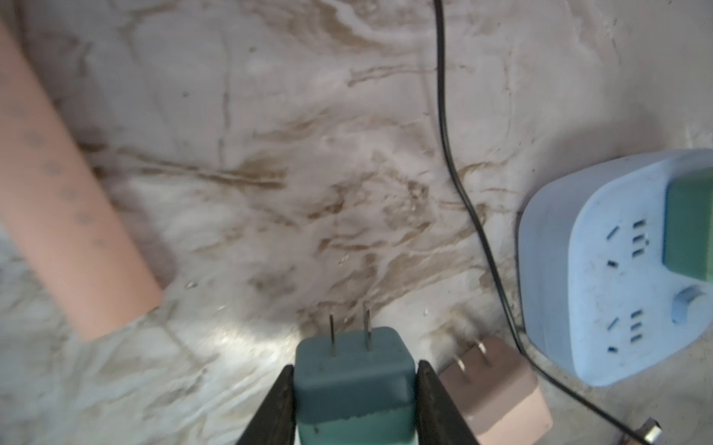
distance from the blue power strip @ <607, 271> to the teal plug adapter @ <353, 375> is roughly 11.8 centimeters
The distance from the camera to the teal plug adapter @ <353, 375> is 8.0 centimeters.
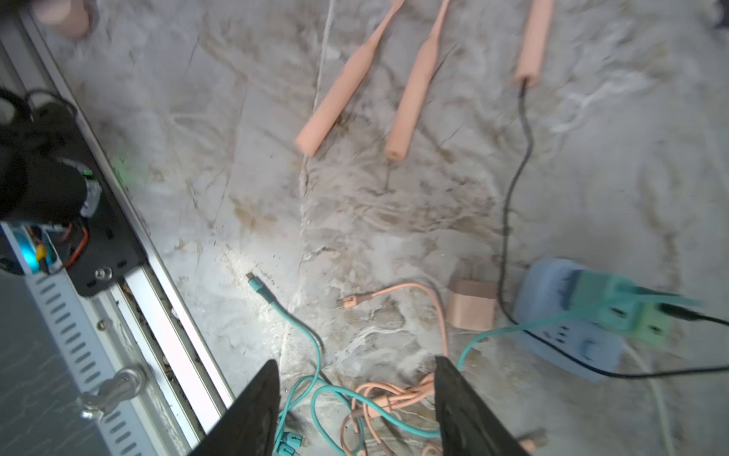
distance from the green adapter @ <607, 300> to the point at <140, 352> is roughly 44.6 centimeters
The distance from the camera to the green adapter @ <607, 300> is 21.4 centimeters.
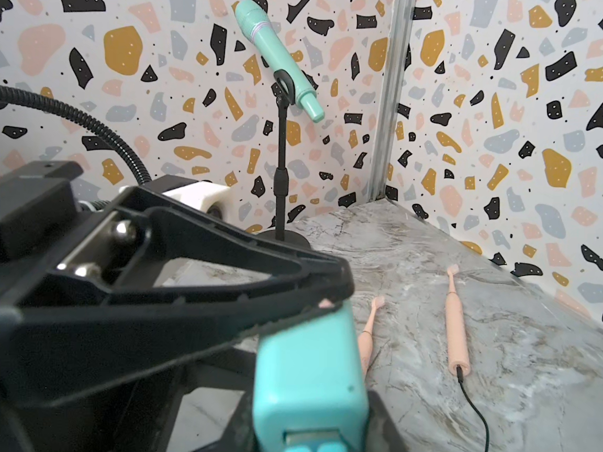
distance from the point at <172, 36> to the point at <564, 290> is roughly 74.8 centimeters
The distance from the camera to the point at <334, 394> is 7.6 centimeters.
